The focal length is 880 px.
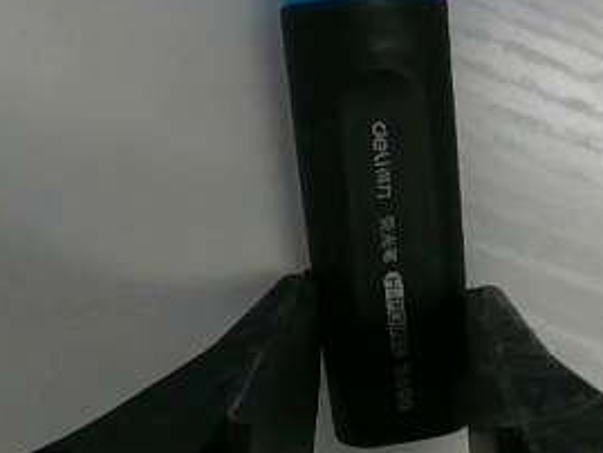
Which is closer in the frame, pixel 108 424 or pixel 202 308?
pixel 108 424

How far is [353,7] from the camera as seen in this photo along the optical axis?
5.14 inches

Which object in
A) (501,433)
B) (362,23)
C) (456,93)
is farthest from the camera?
(456,93)

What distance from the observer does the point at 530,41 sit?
151 mm

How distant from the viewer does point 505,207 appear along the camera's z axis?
152mm

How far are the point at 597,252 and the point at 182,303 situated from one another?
0.241 ft

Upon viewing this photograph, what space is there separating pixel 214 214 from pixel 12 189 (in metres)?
0.033

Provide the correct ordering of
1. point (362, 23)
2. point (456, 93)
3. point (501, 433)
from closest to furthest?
1. point (501, 433)
2. point (362, 23)
3. point (456, 93)

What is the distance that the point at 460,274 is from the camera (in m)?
0.144

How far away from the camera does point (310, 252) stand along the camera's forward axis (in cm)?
14.6

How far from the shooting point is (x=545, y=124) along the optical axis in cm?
15.1

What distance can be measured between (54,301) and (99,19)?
0.157 feet

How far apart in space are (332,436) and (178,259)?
41 mm

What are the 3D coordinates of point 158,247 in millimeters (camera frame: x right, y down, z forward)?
(-24, 3, 153)

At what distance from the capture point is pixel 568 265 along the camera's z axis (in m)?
0.153

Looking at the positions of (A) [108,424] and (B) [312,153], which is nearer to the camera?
(A) [108,424]

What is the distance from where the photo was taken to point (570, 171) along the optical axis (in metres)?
0.152

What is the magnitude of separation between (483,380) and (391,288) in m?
0.038

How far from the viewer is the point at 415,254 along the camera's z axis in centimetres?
13.9

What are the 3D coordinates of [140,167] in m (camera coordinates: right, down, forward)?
(-0.027, -0.010, 0.153)

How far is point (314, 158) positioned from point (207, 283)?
0.100 feet

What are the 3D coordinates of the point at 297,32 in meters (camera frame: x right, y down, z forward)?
(0.000, -0.030, 0.136)
